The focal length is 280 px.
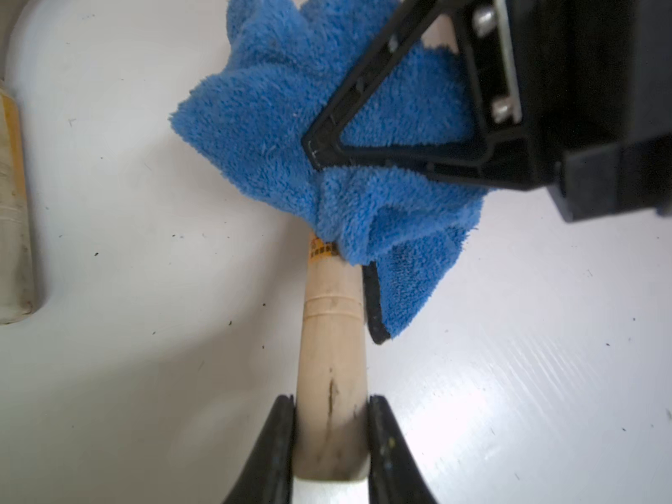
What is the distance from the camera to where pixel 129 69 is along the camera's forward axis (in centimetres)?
18.6

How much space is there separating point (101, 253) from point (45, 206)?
0.138 feet

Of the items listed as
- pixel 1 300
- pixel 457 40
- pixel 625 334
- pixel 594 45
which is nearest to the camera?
pixel 594 45

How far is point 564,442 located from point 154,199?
27.0 centimetres

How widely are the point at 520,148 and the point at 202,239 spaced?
15.4cm

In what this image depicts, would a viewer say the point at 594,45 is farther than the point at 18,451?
No

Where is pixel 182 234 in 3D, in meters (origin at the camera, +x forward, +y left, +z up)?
(0.160, 0.088, 0.009)

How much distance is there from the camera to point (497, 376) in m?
0.17

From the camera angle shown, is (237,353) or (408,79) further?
(237,353)

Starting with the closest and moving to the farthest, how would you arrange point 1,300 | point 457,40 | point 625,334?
point 457,40
point 1,300
point 625,334

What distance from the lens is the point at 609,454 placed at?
164 millimetres

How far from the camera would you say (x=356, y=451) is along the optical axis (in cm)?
7.0

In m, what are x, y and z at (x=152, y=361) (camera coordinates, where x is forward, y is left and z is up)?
(0.140, 0.093, -0.052)

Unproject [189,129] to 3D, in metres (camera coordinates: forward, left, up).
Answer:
(0.115, 0.061, 0.047)

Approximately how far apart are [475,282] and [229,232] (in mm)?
155

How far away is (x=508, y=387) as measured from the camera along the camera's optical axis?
0.17m

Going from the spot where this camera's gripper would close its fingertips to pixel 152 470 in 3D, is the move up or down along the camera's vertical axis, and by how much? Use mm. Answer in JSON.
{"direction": "down", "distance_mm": 44}

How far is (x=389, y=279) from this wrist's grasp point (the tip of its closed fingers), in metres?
0.06

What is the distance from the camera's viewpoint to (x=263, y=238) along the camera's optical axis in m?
0.17

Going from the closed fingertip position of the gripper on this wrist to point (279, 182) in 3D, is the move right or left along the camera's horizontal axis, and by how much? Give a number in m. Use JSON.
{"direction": "left", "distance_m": 0.023}

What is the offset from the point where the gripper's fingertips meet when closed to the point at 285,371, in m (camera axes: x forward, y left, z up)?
(0.053, 0.025, -0.009)

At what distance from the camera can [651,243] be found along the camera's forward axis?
0.21 metres

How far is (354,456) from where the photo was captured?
0.07m

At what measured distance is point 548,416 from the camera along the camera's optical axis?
0.17 meters

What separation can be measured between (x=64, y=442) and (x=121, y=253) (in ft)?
0.28

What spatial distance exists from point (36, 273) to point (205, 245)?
0.08 meters
